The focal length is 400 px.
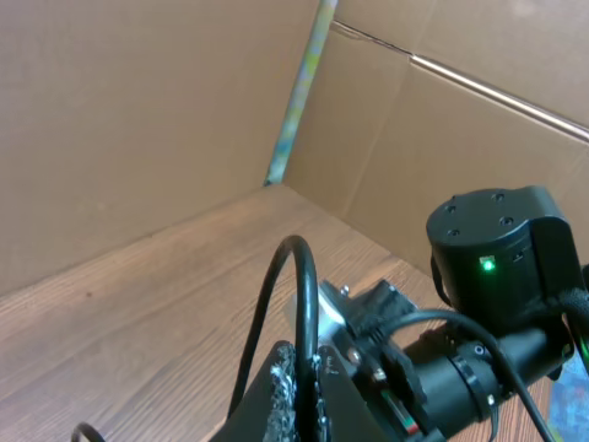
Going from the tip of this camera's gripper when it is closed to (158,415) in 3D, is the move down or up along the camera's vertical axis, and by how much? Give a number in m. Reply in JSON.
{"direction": "down", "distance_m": 0.229}

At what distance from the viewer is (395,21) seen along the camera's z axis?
833mm

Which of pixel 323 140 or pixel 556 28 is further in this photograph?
pixel 323 140

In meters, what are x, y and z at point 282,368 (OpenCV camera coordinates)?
(-0.002, 0.029, 0.077)

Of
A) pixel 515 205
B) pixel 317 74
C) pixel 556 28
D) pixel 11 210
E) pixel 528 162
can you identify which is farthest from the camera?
pixel 317 74

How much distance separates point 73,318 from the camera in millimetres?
627

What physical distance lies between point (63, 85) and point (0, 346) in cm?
36.8

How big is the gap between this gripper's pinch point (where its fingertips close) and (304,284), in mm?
19

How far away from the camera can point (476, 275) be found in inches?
8.34

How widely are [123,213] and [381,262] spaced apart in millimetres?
589

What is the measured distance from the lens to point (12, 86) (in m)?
0.49

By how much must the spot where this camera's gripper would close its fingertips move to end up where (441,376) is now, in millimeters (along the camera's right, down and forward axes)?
(82, 56, 130)

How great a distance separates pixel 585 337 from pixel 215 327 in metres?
0.57

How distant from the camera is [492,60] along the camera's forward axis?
2.482 feet

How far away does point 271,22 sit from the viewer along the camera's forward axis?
30.78 inches

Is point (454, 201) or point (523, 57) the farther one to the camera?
point (523, 57)

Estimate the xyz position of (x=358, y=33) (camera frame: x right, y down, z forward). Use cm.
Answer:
(14.5, -41.9, 88.6)

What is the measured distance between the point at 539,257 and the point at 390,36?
0.77m

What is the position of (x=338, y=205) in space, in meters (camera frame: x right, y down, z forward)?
(0.118, -0.041, 1.073)

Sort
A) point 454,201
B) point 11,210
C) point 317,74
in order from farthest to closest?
point 317,74 > point 11,210 > point 454,201

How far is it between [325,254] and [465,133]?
407 millimetres

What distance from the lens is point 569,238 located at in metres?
0.20

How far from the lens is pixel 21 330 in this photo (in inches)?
23.17

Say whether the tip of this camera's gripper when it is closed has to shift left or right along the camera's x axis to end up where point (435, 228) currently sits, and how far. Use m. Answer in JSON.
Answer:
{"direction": "right", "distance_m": 0.079}

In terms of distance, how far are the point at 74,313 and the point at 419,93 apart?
0.78m

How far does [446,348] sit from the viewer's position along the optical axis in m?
0.24

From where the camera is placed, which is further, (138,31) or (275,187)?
(275,187)
